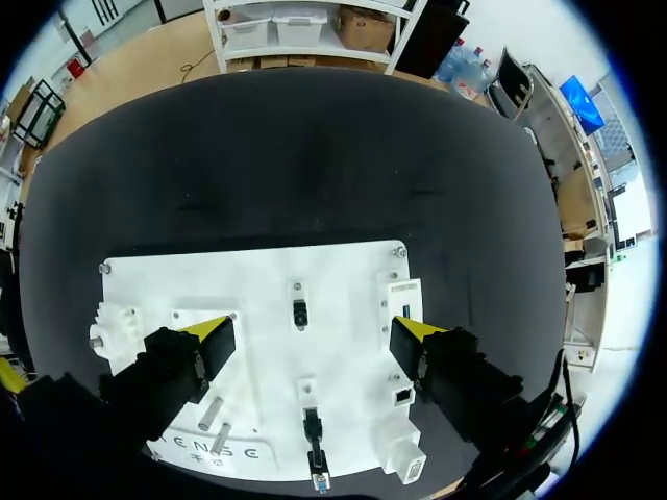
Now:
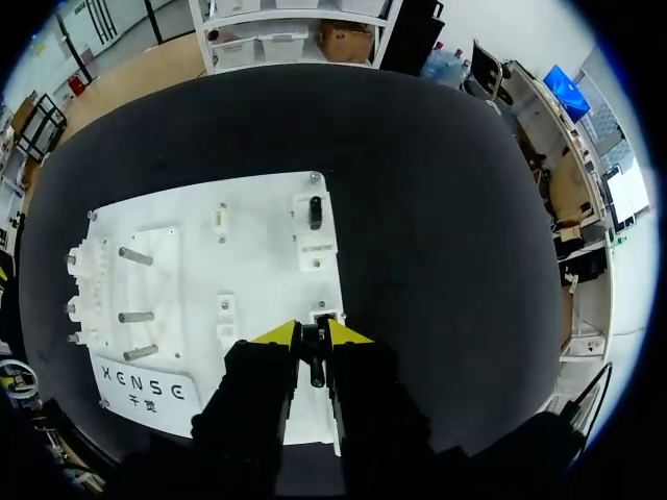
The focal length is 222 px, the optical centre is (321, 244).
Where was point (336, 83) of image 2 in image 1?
[401, 109]
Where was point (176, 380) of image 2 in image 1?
[250, 446]
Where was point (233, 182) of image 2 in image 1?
[305, 253]
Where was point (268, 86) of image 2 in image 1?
[324, 103]
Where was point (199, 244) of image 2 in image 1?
[270, 330]
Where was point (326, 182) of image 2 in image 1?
[407, 253]
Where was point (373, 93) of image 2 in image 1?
[439, 126]
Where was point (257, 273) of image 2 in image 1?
[341, 358]
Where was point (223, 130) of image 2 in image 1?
[275, 167]
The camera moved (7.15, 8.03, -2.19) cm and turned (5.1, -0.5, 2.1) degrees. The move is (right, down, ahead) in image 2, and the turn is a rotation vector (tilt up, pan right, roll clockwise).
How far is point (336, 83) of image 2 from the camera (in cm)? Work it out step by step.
Match in image 1: (401, 109)
Lens distortion: too large to triangulate
Estimated depth ≈ 25.1 cm
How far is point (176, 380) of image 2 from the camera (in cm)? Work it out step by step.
Match in image 1: (250, 446)
Lens distortion: too large to triangulate
Estimated depth ≈ 13.6 cm
